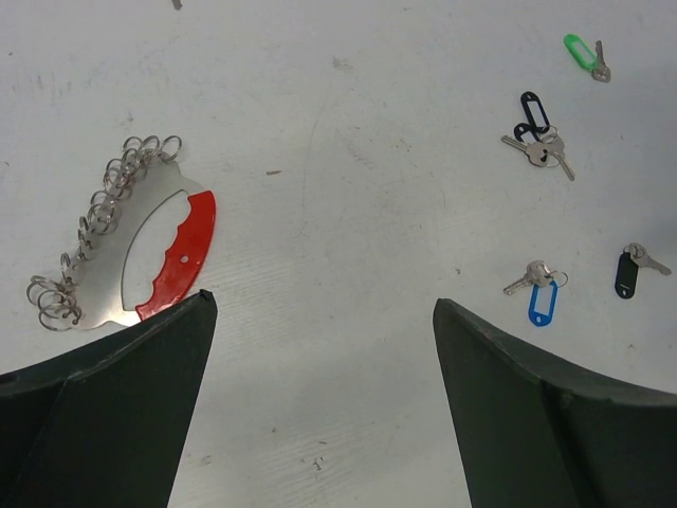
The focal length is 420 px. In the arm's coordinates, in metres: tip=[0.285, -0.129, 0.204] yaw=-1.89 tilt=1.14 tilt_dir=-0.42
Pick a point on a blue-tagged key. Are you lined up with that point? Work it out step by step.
Blue-tagged key: at (544, 296)
Spot straight below the gripper: (279, 337)
Gap right in the picture ≈ 0.243 m
Gap up in the picture ≈ 0.043 m
Picture right, in the arm's axes = (cos(yaw), sin(yaw)) = (cos(-1.89), sin(-1.89)) = (-0.314, -0.949)
Picture up, in the arm's axes = (-sin(yaw), cos(yaw)) = (0.949, -0.314)
Move = gap right × picture right + gap up × picture up = 0.243 × (-0.314, -0.949) + 0.043 × (0.949, -0.314) = (-0.035, -0.244) m
New position = tip + move = (0.285, -0.129) + (-0.035, -0.244) = (0.250, -0.373) m
Length of the move = √((-0.035)² + (-0.244)²) = 0.246 m
Lined up (within 0.02 m)? 0.246 ≥ 0.02, so no
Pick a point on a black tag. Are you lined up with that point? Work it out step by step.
Black tag: at (626, 275)
Spot straight below the gripper: (279, 337)
Gap right in the picture ≈ 0.339 m
Gap up in the picture ≈ 0.068 m
Picture right, in the arm's axes = (cos(yaw), sin(yaw)) = (cos(-1.89), sin(-1.89)) = (-0.314, -0.949)
Picture up, in the arm's axes = (-sin(yaw), cos(yaw)) = (0.949, -0.314)
Move = gap right × picture right + gap up × picture up = 0.339 × (-0.314, -0.949) + 0.068 × (0.949, -0.314) = (-0.042, -0.343) m
New position = tip + move = (0.285, -0.129) + (-0.042, -0.343) = (0.243, -0.472) m
Length of the move = √((-0.042)² + (-0.343)²) = 0.346 m
Lined up (within 0.02 m)? 0.346 ≥ 0.02, so no
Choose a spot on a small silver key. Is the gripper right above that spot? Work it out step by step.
Small silver key: at (536, 150)
Spot straight below the gripper: (279, 337)
Gap right in the picture ≈ 0.247 m
Gap up in the picture ≈ 0.189 m
Picture right, in the arm's axes = (cos(yaw), sin(yaw)) = (cos(-1.89), sin(-1.89)) = (-0.314, -0.949)
Picture up, in the arm's axes = (-sin(yaw), cos(yaw)) = (0.949, -0.314)
Move = gap right × picture right + gap up × picture up = 0.247 × (-0.314, -0.949) + 0.189 × (0.949, -0.314) = (0.102, -0.294) m
New position = tip + move = (0.285, -0.129) + (0.102, -0.294) = (0.387, -0.423) m
Length of the move = √(0.102² + (-0.294)²) = 0.311 m
Lined up (within 0.02 m)? 0.311 ≥ 0.02, so no
